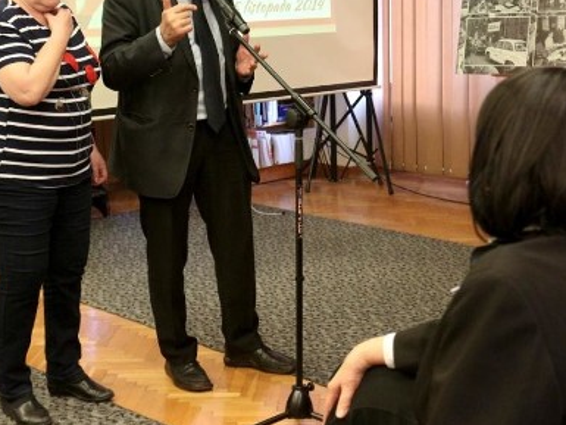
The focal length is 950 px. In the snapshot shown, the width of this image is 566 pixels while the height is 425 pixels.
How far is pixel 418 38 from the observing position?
6851 mm

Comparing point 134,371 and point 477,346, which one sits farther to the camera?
point 134,371

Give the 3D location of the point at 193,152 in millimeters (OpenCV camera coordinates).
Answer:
(-287, -193, 3051)

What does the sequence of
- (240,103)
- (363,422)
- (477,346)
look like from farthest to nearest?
(240,103)
(363,422)
(477,346)

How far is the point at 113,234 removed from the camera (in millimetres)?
5507

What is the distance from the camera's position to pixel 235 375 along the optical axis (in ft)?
11.0

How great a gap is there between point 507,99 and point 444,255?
150 inches

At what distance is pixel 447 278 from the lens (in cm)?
449

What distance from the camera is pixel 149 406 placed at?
3.11 metres

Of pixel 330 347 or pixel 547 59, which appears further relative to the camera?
pixel 547 59

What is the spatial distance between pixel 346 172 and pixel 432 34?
126cm

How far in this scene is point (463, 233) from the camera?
547cm

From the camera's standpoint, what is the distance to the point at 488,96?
1.22 meters

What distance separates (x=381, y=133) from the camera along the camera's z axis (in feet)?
23.8

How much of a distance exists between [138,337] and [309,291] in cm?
87

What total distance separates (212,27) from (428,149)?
13.3 feet

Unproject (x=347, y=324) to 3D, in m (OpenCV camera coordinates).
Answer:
(0.26, 0.45, 3.85)

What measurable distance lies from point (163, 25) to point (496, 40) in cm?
346

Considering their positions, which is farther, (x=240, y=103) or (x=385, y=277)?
(x=385, y=277)

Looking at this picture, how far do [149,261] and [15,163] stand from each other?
2.13ft

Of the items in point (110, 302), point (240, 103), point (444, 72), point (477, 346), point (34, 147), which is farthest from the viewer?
point (444, 72)

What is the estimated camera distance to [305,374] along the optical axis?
335 cm

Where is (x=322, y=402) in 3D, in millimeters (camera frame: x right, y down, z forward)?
(129, 611, 3111)
